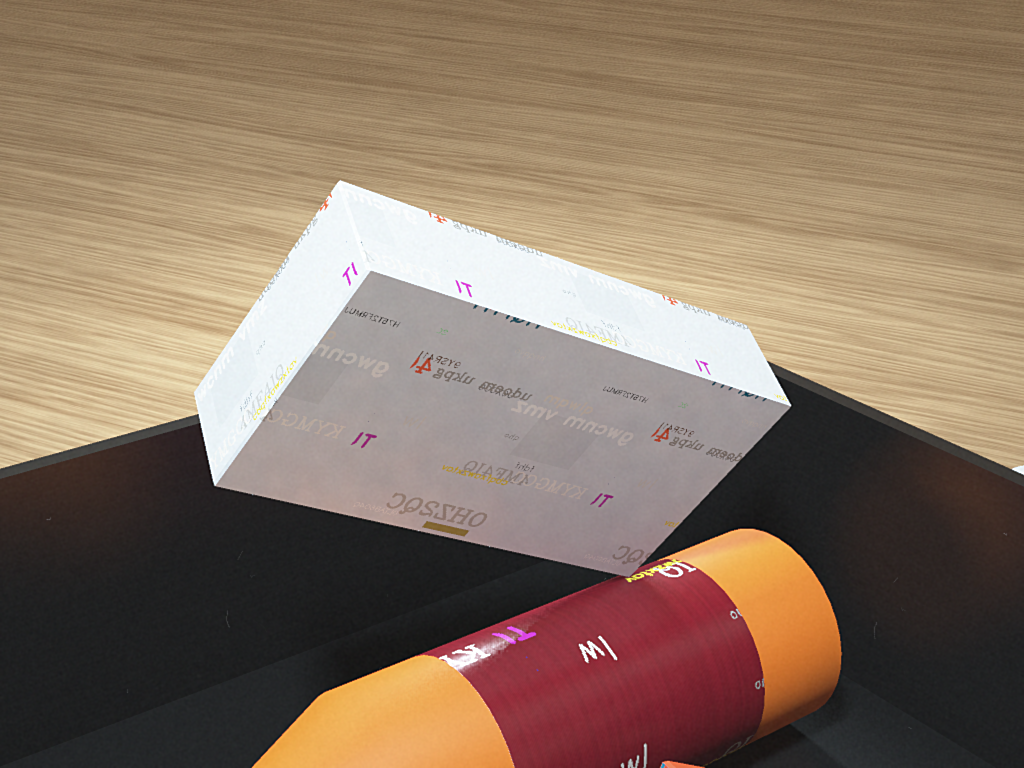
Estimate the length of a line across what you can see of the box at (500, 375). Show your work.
Physical size ≈ 10.2 cm
Endpoints: (444, 535), (544, 253)
Size in pixels = √((544 − 444)² + (535 − 253)²) = 299 px
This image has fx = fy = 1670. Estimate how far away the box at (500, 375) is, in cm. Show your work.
Depth = focal length × physical size ÷ size in pixels = 1670 × 10.2 ÷ 299 = 57.0 cm
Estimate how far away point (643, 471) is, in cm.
57.1
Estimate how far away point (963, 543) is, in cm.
61.7
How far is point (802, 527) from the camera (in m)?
0.686
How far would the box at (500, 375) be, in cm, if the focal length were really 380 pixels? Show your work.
Depth = focal length × physical size ÷ size in pixels = 380 × 10.2 ÷ 299 = 13.0 cm
